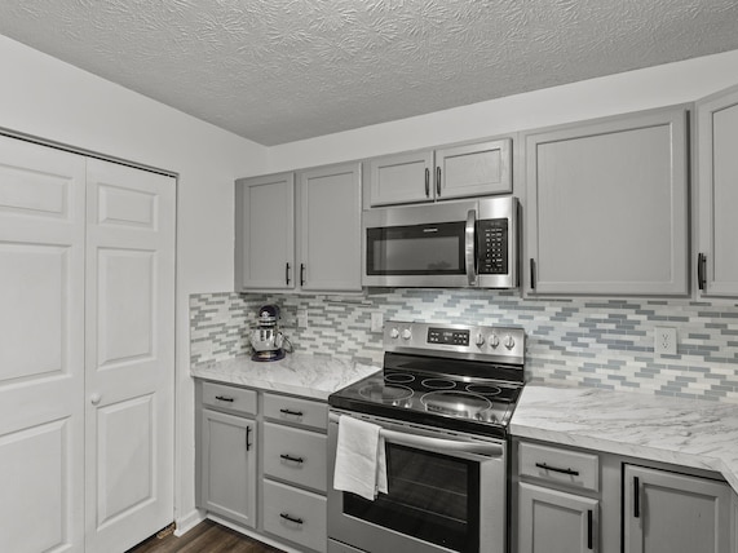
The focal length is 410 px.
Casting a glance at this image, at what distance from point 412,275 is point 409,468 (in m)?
0.89

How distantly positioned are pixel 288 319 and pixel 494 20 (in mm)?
2160

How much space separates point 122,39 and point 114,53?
0.14 m

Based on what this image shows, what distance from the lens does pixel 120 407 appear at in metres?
2.12

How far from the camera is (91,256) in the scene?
1.96m

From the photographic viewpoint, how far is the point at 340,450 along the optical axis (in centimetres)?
187

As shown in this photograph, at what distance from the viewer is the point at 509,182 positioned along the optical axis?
6.26 ft

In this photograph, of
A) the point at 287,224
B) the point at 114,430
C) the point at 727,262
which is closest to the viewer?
the point at 727,262

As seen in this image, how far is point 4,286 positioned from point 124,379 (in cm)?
70

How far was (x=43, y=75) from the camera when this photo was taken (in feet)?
5.80

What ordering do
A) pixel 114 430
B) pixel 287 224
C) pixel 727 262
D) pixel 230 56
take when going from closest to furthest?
1. pixel 727 262
2. pixel 230 56
3. pixel 114 430
4. pixel 287 224

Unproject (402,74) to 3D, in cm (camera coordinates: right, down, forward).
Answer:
(16, -94, 192)

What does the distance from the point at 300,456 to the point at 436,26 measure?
202cm

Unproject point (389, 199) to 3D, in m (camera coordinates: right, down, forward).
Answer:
(0.11, -0.41, 2.20)

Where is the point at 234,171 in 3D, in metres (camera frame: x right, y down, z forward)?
(-0.89, -0.70, 2.77)

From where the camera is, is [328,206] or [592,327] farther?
[328,206]

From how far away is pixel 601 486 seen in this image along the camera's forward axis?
1.46 meters

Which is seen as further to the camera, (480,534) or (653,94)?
(653,94)

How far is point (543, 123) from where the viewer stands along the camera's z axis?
6.89 feet

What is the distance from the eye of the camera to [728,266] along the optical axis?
1451 mm

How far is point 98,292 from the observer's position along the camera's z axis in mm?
2005

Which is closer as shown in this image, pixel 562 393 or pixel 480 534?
pixel 480 534

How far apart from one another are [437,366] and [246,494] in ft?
4.15
